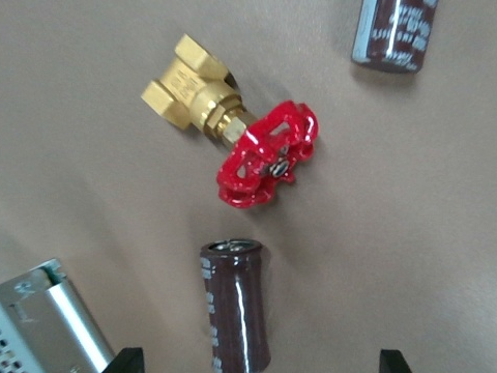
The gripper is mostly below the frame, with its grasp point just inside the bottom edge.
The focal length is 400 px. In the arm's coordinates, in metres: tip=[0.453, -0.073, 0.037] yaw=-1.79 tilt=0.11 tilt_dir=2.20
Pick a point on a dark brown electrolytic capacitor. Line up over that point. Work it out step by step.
Dark brown electrolytic capacitor: at (234, 310)
Where the gripper would land: (270, 336)
Offset right in the image ~ -0.015 m
Offset up in the image ~ 0.018 m
Image right, in the arm's axes = (cos(yaw), sin(yaw)) = (cos(-1.79), sin(-1.79)) = (-0.217, -0.976)
Image up, in the arm's axes = (-sin(yaw), cos(yaw)) = (0.976, -0.217)
Move = offset right * image right + offset up * image up = -0.015 * (-0.217, -0.976) + 0.018 * (0.976, -0.217) = (0.021, 0.011) m
New position = tip + move = (0.453, -0.073) + (0.021, 0.011) = (0.474, -0.062) m
Distance to move = sqrt(0.021**2 + 0.011**2) = 0.024 m
Lined up before the move (within 0.02 m)? 0.024 >= 0.02, so no
